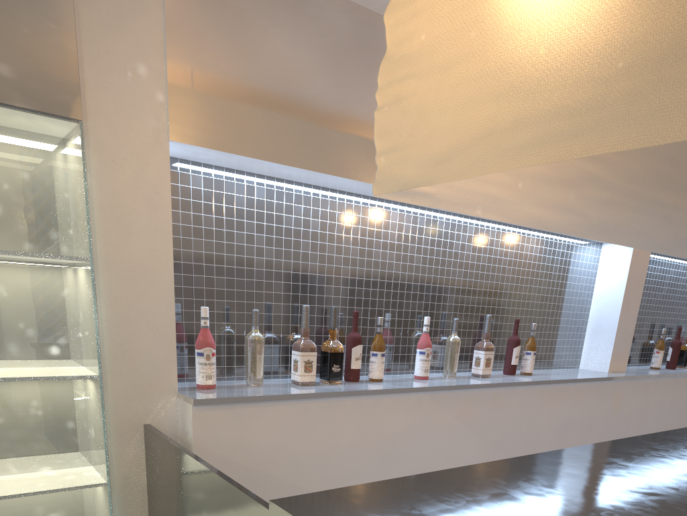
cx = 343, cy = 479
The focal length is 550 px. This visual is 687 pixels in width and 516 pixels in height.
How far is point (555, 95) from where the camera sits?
1.50 feet

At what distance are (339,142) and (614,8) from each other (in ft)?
3.07

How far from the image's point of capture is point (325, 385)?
139 centimetres

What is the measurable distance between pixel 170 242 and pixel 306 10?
0.55 metres

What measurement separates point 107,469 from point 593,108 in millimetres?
1015

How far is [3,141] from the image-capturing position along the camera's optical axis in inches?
35.1

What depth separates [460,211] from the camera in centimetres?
74

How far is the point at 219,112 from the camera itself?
3.52ft

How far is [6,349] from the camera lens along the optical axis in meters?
0.97

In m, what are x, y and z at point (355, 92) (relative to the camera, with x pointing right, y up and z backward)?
(0.03, 0.86, -1.22)

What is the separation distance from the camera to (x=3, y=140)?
2.93 ft

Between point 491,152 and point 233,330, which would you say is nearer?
point 491,152

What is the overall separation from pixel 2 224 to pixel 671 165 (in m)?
1.17

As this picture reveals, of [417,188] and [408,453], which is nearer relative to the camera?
[417,188]

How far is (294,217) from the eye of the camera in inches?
53.6

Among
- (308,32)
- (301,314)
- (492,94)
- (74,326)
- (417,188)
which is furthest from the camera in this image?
(301,314)

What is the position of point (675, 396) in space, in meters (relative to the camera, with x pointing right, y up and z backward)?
(1.42, 0.36, -2.36)

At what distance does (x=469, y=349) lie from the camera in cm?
185

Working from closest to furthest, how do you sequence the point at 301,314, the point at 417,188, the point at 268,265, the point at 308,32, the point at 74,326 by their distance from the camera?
the point at 417,188 → the point at 74,326 → the point at 308,32 → the point at 268,265 → the point at 301,314

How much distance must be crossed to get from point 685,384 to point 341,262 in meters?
1.76

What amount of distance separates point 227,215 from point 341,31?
1.44 feet

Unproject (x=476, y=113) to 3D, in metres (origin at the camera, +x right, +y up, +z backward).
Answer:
(0.13, 0.35, -0.52)

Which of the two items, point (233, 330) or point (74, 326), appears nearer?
point (74, 326)
